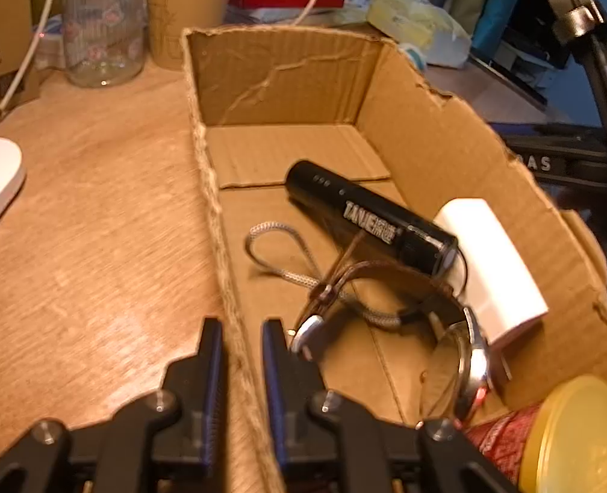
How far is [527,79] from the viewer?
121.4 cm

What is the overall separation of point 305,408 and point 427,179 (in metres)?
0.15

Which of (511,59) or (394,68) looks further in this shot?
(511,59)

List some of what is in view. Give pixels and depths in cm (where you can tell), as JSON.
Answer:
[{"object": "black cylinder", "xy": [371, 219], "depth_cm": 14.7}, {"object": "cardboard box", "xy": [301, 139], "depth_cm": 21.8}, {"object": "yellow-lidded jar", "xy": [578, 461]}, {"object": "wristwatch", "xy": [470, 368], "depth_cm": 10.6}, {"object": "white block", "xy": [491, 265], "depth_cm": 12.6}]

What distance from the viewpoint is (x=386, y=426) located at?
0.08 metres

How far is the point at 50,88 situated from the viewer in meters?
0.21

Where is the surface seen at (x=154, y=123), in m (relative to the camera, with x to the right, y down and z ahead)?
(-0.089, -0.076, 0.204)

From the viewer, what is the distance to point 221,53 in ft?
0.57

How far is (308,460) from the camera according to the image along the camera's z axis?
6.7cm

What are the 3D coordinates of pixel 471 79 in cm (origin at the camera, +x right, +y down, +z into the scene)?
(24.0, -22.1, 43.1)

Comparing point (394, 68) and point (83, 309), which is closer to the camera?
point (83, 309)

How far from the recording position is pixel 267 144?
8.19 inches

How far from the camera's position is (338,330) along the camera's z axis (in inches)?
5.72

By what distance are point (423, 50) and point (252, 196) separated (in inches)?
13.47

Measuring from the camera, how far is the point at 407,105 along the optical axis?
19.3 centimetres

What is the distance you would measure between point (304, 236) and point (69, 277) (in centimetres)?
10.6

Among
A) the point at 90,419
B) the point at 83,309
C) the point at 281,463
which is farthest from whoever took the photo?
the point at 83,309
